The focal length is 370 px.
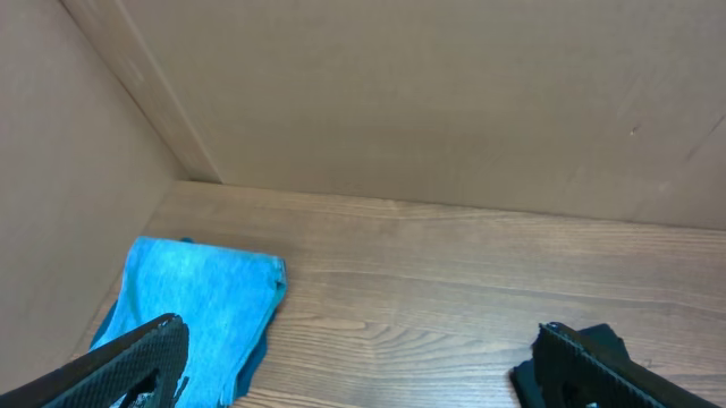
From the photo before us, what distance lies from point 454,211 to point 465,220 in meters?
0.029

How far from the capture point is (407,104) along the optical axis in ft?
1.807

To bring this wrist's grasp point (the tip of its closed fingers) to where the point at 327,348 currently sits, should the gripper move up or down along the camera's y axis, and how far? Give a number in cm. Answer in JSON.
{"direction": "down", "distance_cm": 19.6}

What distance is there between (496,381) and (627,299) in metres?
0.267

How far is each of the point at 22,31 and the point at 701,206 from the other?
1.064 meters

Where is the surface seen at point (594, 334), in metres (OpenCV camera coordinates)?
(0.344, 0.195, 0.546)

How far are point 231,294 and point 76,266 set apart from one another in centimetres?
28.4

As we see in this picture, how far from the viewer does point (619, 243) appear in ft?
2.175

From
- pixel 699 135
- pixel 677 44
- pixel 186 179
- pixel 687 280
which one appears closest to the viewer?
pixel 677 44

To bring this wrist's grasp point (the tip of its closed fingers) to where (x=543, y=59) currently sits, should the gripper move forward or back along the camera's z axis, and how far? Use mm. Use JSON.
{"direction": "forward", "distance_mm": 366}

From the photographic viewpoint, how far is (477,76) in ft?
1.624

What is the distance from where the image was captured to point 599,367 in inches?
2.77

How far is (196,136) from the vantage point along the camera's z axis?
0.688m

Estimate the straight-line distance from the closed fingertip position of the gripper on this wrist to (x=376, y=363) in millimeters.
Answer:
519

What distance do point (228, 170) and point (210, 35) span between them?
0.312 m

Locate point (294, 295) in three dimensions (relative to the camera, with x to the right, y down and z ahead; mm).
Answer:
(-122, 159, 644)

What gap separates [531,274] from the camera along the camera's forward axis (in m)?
0.639

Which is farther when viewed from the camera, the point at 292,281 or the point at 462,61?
the point at 292,281

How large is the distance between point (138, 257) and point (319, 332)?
12.15 inches

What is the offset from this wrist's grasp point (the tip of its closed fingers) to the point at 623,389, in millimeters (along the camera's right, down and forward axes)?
(47, -1, -31)

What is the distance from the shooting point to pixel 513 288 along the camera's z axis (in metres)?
0.625

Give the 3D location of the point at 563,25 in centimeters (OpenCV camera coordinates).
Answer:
(23.2, -20.9, 42.6)

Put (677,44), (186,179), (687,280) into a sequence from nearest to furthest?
(677,44) → (687,280) → (186,179)

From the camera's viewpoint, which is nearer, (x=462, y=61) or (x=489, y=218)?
(x=462, y=61)

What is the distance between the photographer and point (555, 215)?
70.6 cm

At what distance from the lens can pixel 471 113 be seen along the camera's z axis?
21.48 inches

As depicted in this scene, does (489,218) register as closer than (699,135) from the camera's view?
No
